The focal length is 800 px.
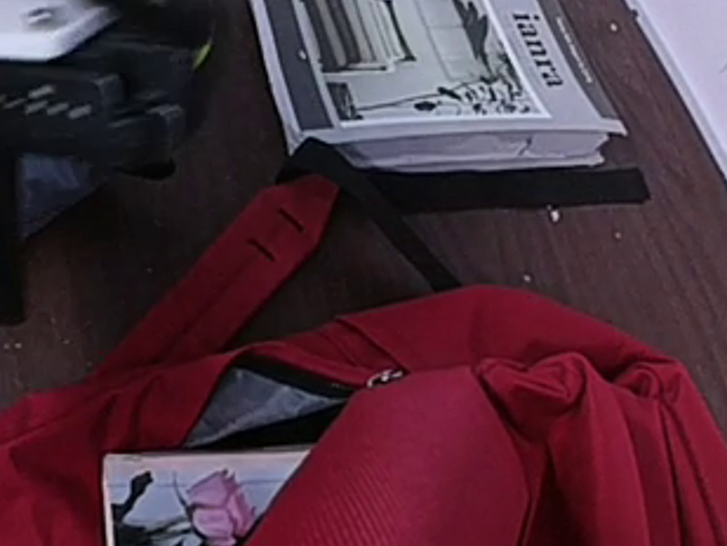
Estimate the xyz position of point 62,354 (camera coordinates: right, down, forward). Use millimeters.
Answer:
(-149, 40, 376)

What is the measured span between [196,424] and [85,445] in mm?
49

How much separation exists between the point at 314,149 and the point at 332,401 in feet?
0.564

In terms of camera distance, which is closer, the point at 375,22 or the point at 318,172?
the point at 318,172

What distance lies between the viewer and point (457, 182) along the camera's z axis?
49.0 cm

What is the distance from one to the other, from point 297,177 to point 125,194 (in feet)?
0.314

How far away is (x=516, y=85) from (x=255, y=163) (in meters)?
0.175

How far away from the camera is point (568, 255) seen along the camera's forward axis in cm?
49.2

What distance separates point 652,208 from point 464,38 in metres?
0.175

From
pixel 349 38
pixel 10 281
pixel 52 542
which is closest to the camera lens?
pixel 10 281

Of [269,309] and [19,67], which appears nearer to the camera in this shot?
[19,67]

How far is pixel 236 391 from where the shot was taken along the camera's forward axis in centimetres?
31.8

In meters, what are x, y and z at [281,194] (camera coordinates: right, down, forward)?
(-0.045, -0.043, 0.437)

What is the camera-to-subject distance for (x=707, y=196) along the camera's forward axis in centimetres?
55.9

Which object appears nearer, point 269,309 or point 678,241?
point 269,309

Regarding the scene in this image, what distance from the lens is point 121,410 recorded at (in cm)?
32.8

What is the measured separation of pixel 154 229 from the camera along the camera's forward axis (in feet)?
1.381

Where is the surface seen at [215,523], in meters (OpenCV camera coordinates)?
(-0.059, 0.099, 0.303)

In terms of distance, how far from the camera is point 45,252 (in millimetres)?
398

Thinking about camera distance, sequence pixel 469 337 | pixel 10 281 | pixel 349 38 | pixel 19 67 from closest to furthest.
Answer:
1. pixel 19 67
2. pixel 10 281
3. pixel 469 337
4. pixel 349 38

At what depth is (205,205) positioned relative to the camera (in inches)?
17.19

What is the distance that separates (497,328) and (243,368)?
0.438 feet

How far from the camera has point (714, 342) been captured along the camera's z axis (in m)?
0.498
